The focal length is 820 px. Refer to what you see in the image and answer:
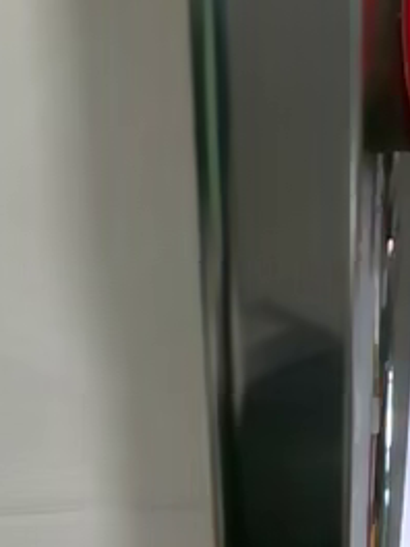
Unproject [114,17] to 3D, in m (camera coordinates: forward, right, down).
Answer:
(0.115, -0.012, -0.036)

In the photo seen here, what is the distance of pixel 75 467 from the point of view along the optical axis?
0.463ft

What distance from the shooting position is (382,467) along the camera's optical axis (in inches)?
5.52

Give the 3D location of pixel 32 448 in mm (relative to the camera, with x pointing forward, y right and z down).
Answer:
(139, -28, 29)

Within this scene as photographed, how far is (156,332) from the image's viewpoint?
13.2cm

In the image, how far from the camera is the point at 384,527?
0.145 m

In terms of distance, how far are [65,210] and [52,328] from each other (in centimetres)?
2.0

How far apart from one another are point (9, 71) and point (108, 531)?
0.079 metres

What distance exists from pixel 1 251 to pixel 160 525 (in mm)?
56

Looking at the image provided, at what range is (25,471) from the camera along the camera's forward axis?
0.141 m

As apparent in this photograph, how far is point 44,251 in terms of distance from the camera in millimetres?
127

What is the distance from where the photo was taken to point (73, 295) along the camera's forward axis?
0.130 m

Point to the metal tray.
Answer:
[286, 114]

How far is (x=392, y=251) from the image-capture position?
127mm
